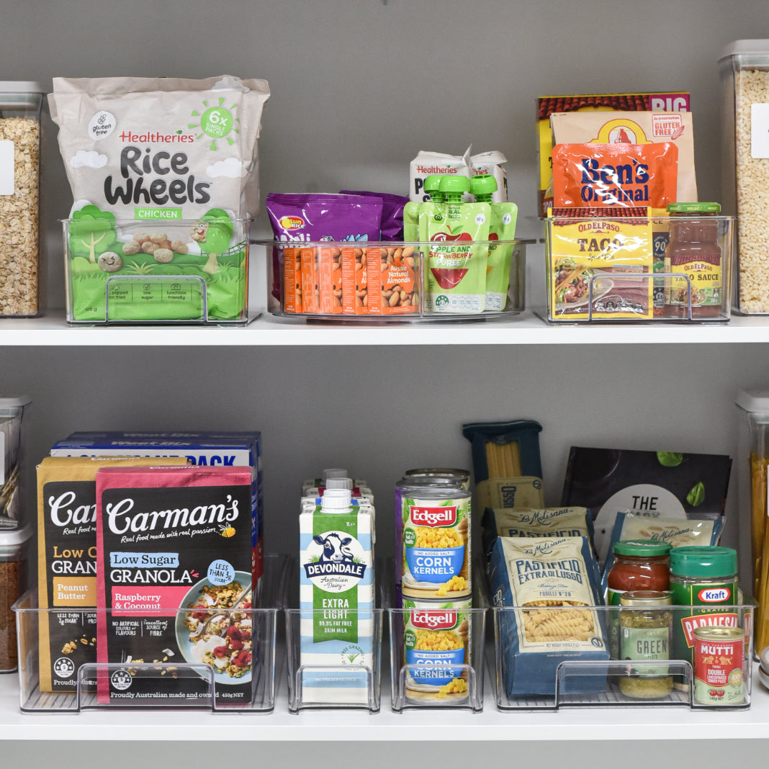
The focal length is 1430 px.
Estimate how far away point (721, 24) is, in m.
1.711
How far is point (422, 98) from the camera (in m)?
1.716
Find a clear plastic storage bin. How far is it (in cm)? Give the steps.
Position in the image: (156, 671)
Edge pixels: (20, 669), (273, 651)
Size in pixels = √((273 - 20)² + (669 - 651)²) = 254 px
Actual size ≈ 26.1 cm
Distance from the camera = focal length × actual size / size in pixels = 1430 × 26.1 / 254 = 146.9 cm
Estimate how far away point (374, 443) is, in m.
1.768
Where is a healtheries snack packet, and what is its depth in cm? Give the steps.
Position in the image: (159, 193)
Edge pixels: (157, 317), (161, 78)
Size in pixels = √((161 - 157)² + (317 - 78)²) = 239 px
Actual size ≈ 25.4 cm
Distance from the camera = focal length × actual size / size in pixels = 1430 × 25.4 / 239 = 152.0 cm
